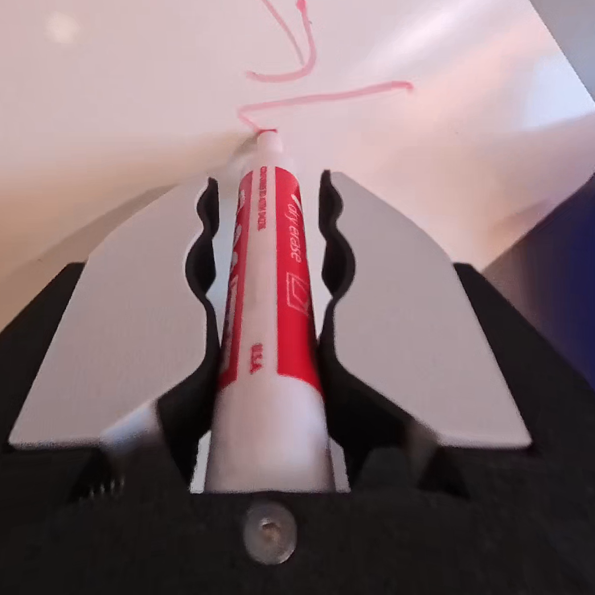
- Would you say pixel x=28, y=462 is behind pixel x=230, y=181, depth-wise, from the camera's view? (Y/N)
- N
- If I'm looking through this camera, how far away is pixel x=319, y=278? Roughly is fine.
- approx. 17 centimetres
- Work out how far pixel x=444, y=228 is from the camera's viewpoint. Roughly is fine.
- approx. 18 centimetres
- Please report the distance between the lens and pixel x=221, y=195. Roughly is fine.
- approx. 16 centimetres
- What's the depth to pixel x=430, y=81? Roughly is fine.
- approx. 15 centimetres
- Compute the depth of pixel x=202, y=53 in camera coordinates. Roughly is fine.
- approx. 14 centimetres
